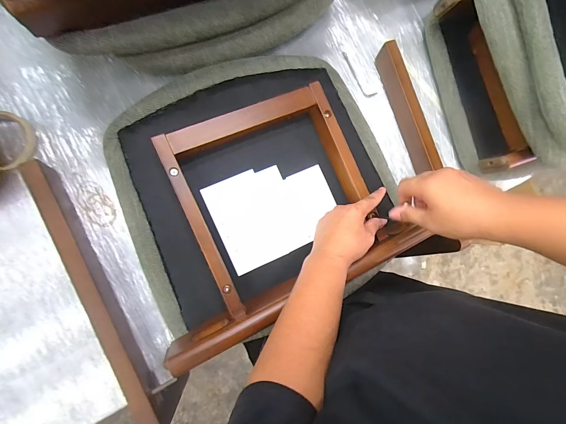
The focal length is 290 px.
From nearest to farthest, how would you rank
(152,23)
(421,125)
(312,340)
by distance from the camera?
(312,340)
(152,23)
(421,125)

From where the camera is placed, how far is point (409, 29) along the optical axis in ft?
2.18

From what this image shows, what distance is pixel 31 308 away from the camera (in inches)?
17.77

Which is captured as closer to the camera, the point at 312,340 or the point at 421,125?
the point at 312,340

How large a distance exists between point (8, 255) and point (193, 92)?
37.7 centimetres

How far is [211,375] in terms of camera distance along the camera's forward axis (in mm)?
1252

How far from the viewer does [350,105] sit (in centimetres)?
56.5

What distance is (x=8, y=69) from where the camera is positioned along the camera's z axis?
479 mm

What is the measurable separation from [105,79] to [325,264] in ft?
1.63

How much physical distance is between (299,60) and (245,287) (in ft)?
1.38

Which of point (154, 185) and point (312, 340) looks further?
point (154, 185)

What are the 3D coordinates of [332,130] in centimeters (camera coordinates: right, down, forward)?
(8.6, -14.0, 49.7)

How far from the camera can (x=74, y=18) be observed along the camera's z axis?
1.205 feet

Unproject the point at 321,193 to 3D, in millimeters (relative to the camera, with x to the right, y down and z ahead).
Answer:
(70, -33, 521)

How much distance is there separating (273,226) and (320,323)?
20.6 centimetres

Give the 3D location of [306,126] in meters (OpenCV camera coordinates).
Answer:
(0.042, -0.151, 0.508)

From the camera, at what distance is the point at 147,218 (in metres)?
0.46

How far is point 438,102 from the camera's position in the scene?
0.61 metres

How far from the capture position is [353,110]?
565 millimetres

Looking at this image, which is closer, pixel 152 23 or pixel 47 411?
pixel 152 23

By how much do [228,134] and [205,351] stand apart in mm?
332

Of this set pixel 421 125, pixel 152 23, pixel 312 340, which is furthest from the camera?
pixel 421 125

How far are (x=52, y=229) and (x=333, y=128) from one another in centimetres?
45.8
